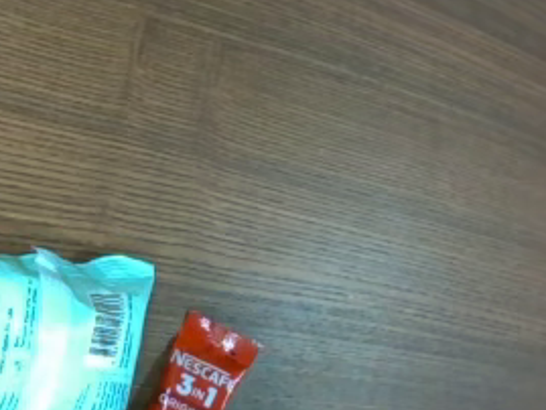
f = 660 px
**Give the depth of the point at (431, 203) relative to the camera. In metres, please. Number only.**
0.363

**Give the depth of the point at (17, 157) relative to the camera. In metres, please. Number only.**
0.235

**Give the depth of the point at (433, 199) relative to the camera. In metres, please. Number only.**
0.364

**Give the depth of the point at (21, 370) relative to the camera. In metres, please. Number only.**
0.205

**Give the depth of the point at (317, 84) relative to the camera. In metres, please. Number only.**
0.317

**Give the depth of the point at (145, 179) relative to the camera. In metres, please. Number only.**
0.267

